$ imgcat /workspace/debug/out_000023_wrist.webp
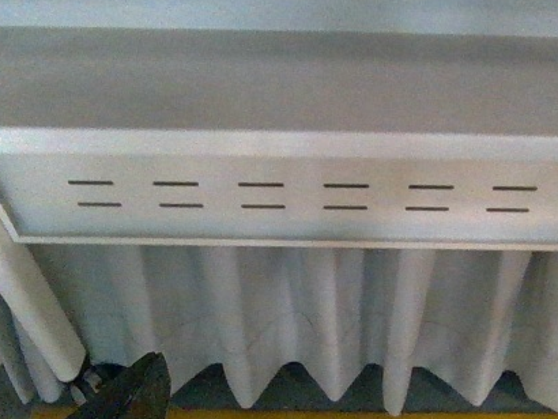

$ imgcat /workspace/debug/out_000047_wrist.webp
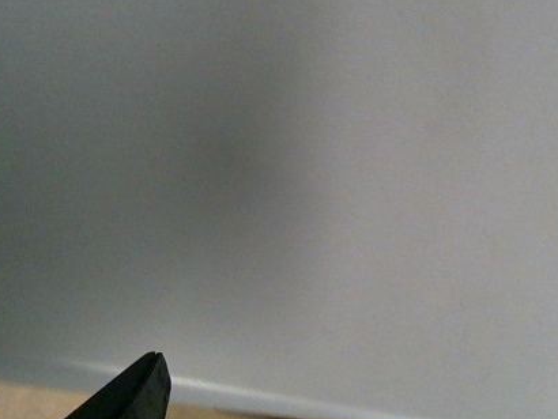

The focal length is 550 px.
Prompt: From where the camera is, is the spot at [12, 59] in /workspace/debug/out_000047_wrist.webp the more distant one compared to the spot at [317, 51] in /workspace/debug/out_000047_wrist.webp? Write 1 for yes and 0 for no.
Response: 0

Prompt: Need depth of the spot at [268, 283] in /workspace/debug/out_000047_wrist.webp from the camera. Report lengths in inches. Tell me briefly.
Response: It's roughly 7.6 in from the lens.

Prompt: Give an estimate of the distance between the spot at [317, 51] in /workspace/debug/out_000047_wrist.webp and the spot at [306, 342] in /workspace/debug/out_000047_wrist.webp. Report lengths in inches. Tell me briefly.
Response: roughly 4.3 in

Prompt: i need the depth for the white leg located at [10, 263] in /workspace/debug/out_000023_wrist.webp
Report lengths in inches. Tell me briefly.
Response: Close to 24.5 in.

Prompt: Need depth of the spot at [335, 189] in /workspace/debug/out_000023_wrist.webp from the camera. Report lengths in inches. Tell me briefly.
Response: It's about 21.1 in away.

